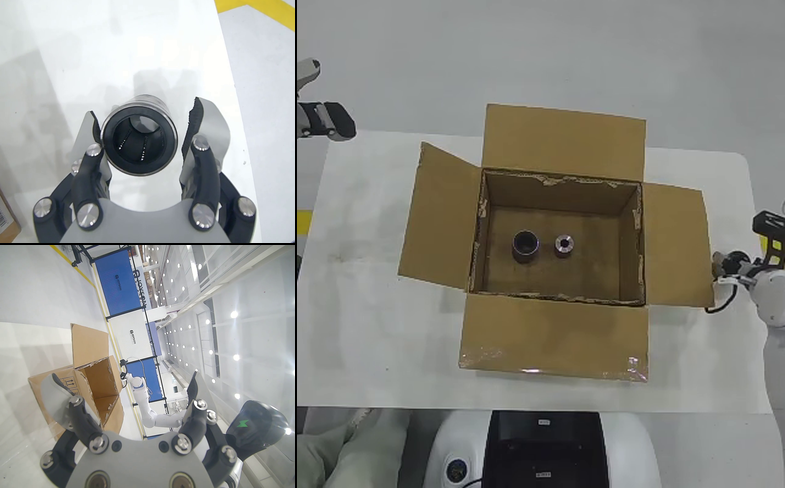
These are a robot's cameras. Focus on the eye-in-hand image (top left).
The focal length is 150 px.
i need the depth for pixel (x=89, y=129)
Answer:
10.4 cm
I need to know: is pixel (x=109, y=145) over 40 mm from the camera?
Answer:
Yes
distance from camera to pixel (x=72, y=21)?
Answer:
14.7 cm
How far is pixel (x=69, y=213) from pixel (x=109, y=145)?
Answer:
4.2 cm
